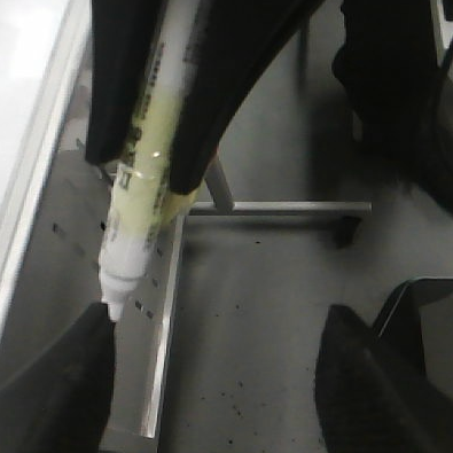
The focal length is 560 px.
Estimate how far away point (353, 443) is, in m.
0.093
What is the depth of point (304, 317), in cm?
109.8
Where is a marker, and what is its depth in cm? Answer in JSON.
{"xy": [141, 182], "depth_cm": 15.3}
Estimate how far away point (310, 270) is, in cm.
114.0
